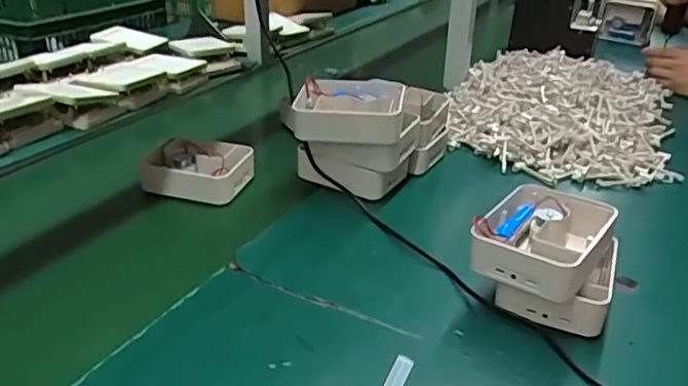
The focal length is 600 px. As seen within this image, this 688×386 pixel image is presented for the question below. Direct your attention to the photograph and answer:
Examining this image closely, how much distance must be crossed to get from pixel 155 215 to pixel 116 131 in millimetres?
315

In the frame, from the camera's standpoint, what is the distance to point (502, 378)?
50.2cm

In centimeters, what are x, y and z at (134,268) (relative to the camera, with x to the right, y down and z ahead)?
(-26.4, 9.5, 75.6)

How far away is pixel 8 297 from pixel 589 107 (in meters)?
0.92

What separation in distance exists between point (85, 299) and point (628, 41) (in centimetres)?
141.5

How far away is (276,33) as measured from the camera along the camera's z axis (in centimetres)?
141.7

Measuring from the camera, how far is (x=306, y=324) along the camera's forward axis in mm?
541

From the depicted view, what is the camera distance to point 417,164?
0.81 meters

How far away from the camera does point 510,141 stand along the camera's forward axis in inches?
33.90

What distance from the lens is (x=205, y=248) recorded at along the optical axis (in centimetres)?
73.8

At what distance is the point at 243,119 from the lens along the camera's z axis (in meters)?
1.32

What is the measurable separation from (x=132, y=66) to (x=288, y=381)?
0.82m

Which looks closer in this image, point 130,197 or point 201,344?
point 201,344

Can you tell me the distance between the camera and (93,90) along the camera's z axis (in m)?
1.04

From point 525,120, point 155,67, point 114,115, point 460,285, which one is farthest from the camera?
point 155,67

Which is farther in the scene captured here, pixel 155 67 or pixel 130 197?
pixel 155 67

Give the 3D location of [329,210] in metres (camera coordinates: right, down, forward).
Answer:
(-0.018, 0.022, 0.735)

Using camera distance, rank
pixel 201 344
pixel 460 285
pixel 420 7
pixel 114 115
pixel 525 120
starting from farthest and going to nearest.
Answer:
pixel 420 7, pixel 114 115, pixel 525 120, pixel 460 285, pixel 201 344

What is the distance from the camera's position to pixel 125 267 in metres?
0.76

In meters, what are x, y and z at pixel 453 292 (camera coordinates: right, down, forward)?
(0.109, 0.098, 0.597)

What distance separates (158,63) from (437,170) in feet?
1.97

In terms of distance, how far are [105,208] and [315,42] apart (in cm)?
85.8

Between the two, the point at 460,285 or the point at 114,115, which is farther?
the point at 114,115
